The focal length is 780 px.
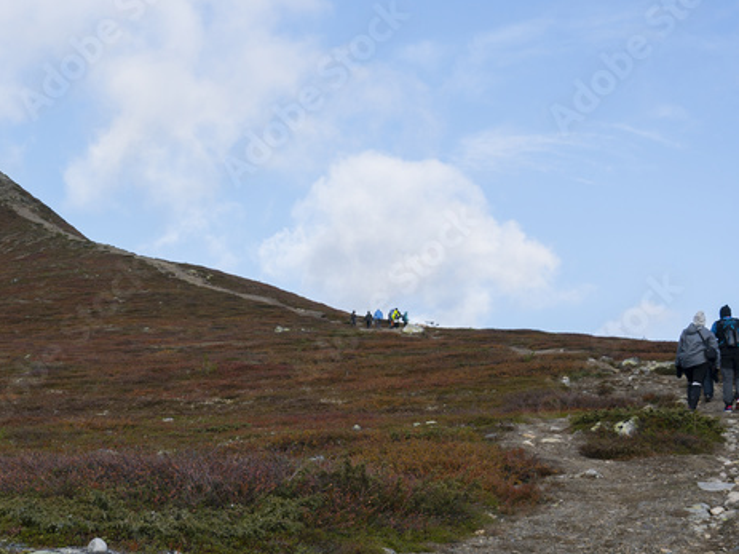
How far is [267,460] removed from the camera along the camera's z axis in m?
15.2

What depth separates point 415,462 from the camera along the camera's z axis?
16504 mm

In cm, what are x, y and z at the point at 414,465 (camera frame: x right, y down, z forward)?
(86, 391, 1627)

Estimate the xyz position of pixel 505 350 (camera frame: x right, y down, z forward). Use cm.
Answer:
(704, 417, 4458)

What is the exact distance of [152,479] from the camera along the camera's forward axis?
43.5ft

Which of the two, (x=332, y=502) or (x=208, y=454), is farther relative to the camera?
(x=208, y=454)

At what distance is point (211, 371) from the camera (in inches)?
1532

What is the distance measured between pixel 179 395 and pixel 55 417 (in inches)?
245

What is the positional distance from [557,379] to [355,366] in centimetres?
1075

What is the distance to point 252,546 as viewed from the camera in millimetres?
11142

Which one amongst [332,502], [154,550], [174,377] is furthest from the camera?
[174,377]

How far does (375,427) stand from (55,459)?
35.2 ft

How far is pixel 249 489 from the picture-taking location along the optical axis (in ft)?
43.5

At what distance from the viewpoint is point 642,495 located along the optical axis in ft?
51.0

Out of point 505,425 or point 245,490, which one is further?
point 505,425

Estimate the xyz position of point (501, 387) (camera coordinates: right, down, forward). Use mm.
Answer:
(5024, 4488, 32341)

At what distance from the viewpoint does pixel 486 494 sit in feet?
49.3

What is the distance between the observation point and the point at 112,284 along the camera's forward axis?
69891mm

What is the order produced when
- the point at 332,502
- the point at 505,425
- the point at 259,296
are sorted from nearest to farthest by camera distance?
the point at 332,502 < the point at 505,425 < the point at 259,296

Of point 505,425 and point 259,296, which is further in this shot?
point 259,296

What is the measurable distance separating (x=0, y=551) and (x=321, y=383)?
86.1 ft

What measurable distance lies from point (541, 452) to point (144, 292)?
180 ft

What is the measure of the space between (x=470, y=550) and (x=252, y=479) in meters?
3.84
